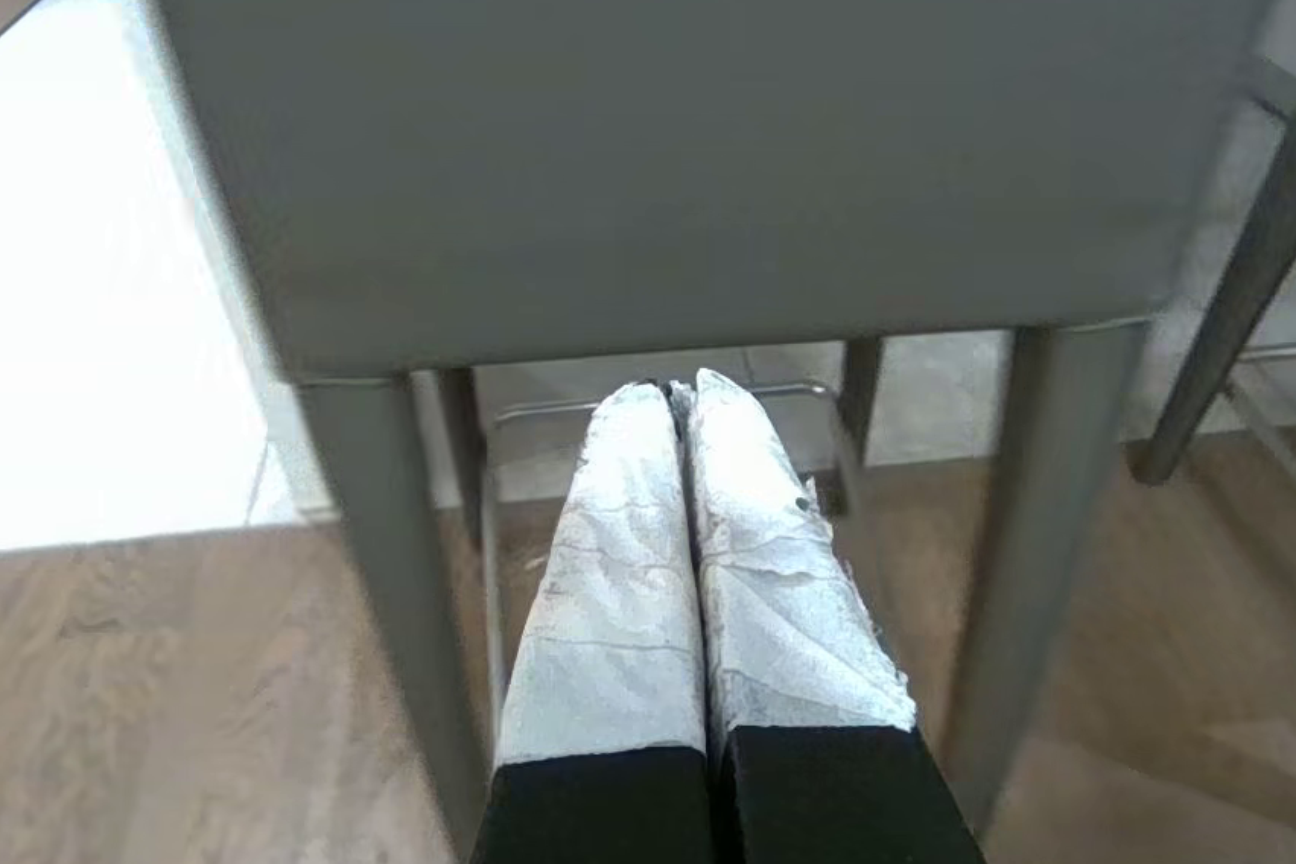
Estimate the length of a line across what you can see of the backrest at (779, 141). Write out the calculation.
Physical size: about 36.0 cm
Endpoints: (204, 141), (1219, 141)
Size in pixels = 1219 - 204 = 1015 px
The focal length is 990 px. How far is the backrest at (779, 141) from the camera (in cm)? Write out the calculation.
Distance = focal length * physical size / size in pixels = 990 * 36.0 / 1015 = 35.1 cm
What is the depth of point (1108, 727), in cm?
85.6
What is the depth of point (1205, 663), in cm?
89.5
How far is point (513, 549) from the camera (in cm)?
104.5
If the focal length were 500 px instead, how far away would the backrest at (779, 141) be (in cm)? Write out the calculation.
Distance = focal length * physical size / size in pixels = 500 * 36.0 / 1015 = 17.7 cm
